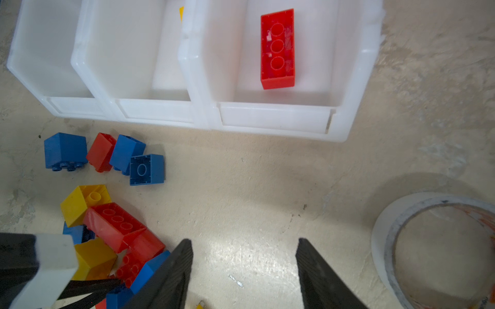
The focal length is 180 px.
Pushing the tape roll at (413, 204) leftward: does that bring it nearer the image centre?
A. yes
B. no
A
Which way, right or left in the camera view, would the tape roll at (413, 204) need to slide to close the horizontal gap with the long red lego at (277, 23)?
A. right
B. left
B
